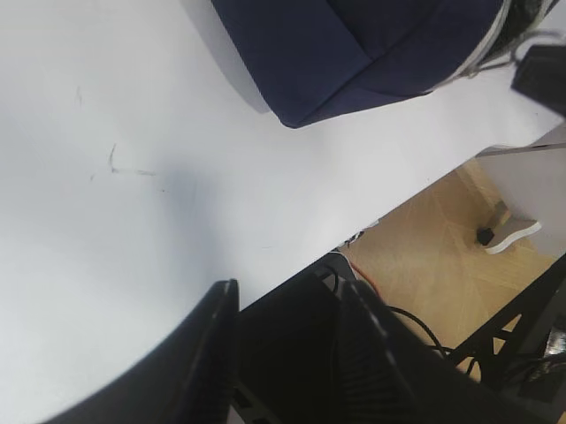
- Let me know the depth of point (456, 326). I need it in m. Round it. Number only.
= 1.43
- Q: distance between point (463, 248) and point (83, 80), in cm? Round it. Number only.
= 137
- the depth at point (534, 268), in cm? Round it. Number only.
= 155
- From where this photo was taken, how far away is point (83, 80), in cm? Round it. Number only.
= 30
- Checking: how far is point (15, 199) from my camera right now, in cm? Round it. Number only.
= 29
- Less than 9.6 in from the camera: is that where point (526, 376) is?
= no
